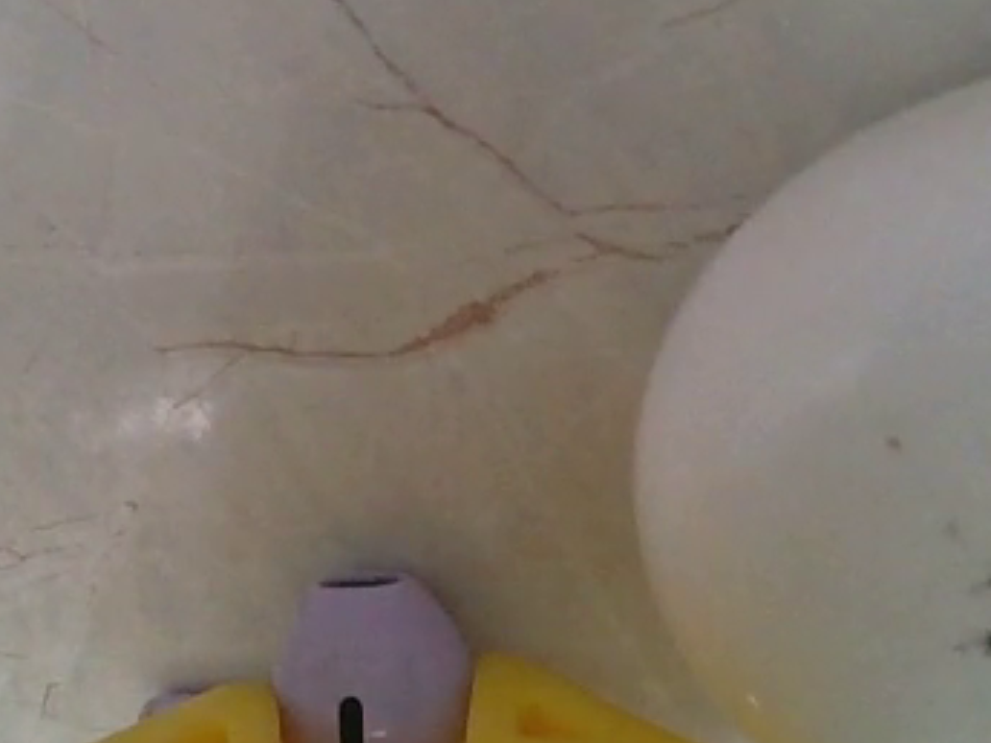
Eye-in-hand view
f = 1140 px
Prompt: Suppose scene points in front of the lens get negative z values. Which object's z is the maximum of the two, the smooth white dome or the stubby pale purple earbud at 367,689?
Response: The smooth white dome.

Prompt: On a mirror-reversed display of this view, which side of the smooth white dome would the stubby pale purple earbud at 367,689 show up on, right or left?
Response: Right.

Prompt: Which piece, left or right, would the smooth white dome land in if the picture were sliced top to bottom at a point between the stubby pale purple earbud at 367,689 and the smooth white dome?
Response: Right.

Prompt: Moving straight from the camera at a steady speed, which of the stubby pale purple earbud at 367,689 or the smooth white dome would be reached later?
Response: The stubby pale purple earbud.

